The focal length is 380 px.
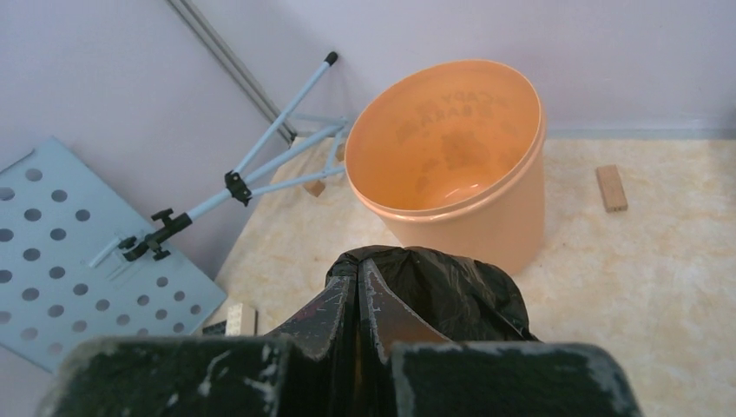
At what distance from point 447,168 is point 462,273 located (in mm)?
488

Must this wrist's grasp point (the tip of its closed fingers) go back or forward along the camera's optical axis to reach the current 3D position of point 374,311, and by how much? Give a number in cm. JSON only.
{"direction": "back", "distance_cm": 6.0}

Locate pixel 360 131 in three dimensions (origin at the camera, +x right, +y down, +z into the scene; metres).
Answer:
(-0.010, -0.107, 0.508)

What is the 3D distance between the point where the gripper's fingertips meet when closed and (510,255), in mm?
392

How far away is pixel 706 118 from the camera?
1.807ft

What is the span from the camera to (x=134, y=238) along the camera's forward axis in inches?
24.72

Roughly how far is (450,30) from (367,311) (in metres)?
0.607

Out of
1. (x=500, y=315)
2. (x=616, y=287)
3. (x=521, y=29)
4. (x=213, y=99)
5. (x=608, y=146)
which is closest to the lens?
(x=500, y=315)

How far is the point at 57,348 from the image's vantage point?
1.933 ft

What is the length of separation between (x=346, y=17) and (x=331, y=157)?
0.861 feet

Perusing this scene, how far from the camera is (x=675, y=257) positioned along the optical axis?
0.480 metres

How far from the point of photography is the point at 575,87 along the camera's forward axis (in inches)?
23.40

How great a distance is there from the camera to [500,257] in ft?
1.573

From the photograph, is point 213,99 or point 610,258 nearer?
point 610,258

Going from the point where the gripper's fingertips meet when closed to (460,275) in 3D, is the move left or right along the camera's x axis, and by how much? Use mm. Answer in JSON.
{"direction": "right", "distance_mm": 46}

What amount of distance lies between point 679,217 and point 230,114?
34.02 inches

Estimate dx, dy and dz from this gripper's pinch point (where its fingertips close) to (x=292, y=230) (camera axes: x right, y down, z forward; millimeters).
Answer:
(-159, 21, 653)

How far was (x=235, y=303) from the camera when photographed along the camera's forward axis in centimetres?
75.6

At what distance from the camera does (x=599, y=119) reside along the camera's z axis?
0.622 metres

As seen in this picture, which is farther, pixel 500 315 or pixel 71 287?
pixel 71 287

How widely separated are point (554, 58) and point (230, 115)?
67.9 centimetres

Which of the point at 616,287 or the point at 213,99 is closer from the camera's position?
the point at 616,287

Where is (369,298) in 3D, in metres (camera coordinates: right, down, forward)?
(0.000, 0.023, 0.098)

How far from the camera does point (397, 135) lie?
561mm

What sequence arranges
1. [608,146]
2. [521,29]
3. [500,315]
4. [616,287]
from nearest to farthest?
1. [500,315]
2. [616,287]
3. [521,29]
4. [608,146]

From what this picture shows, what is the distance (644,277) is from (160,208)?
32.80 inches

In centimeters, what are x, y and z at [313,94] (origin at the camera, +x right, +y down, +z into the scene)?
(-12.6, -26.9, 86.3)
